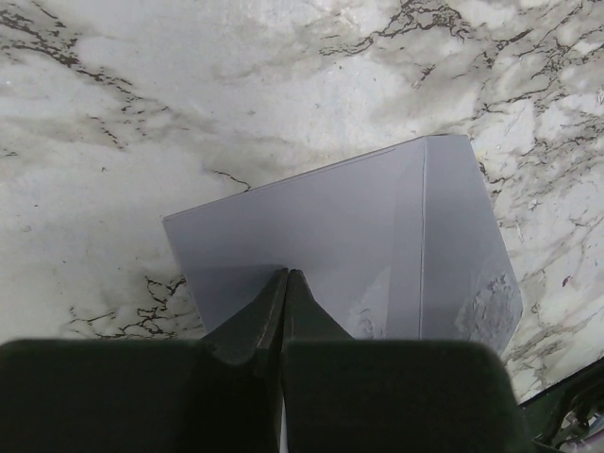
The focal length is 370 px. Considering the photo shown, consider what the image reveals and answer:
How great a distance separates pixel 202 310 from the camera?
142 mm

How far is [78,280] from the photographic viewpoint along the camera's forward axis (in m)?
0.118

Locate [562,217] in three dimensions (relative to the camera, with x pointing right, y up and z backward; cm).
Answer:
(16.7, 0.9, -23.9)

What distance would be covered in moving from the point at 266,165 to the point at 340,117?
3.3cm

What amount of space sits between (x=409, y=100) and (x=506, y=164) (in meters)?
0.079

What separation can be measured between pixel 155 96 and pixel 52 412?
9.6 cm

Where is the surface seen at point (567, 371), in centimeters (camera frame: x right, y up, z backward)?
(26.5, -14.2, -36.9)

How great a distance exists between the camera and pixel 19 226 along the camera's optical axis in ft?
0.341

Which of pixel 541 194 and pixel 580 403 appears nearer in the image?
pixel 541 194

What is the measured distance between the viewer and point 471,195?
0.616 feet

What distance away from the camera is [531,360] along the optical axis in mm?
314

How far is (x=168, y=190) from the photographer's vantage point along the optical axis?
0.118 metres

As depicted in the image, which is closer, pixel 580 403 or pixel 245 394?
pixel 245 394

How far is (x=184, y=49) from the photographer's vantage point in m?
0.105

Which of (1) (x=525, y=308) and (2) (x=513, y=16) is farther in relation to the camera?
(1) (x=525, y=308)

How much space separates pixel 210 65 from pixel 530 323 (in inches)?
11.51

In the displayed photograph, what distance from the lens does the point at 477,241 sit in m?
0.205
